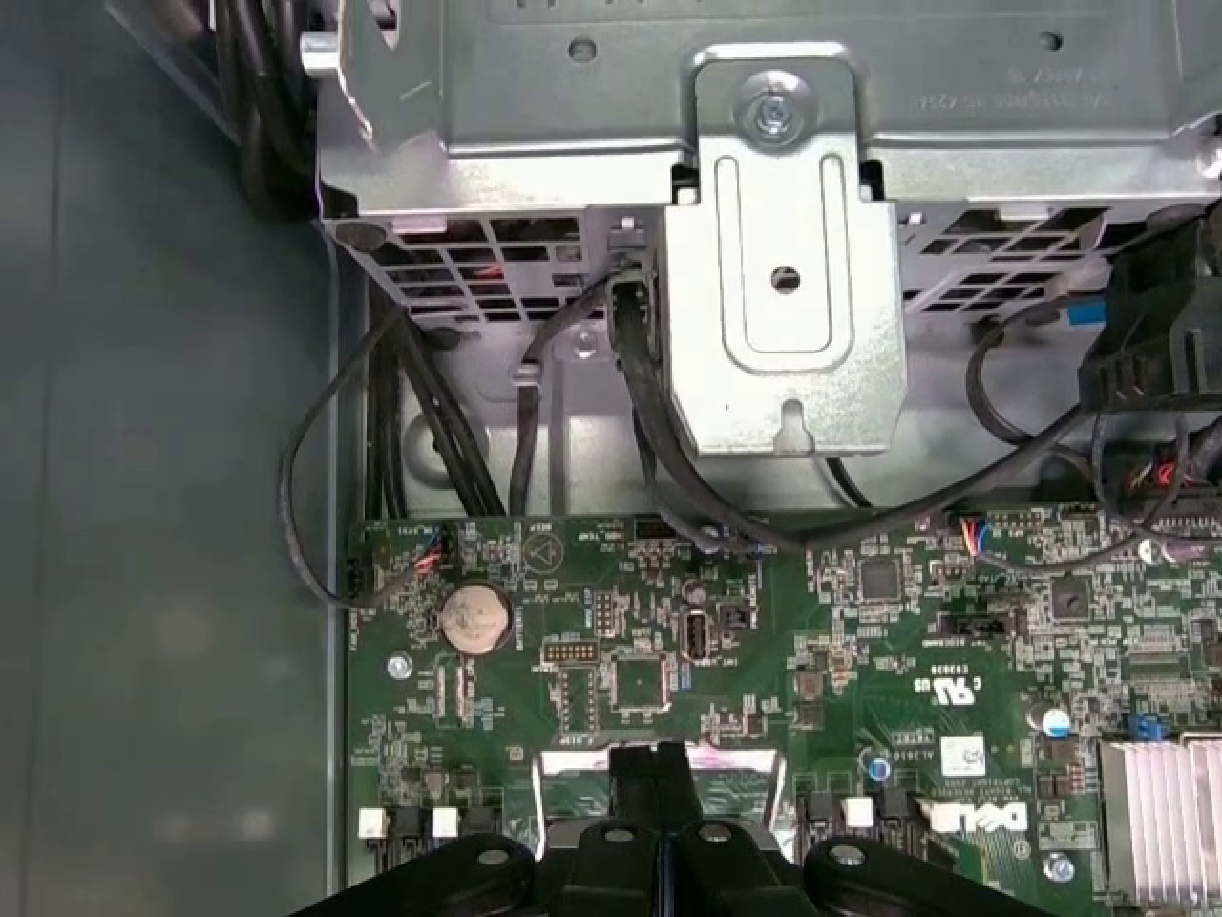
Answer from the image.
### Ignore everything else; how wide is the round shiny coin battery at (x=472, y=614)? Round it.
Around 2 cm, I'd say.

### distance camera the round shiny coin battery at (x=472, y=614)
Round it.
I'd say 22 cm.

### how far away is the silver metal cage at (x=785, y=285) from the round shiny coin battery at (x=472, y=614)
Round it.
Roughly 13 cm in a straight line.

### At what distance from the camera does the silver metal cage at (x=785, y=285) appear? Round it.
Around 16 cm.

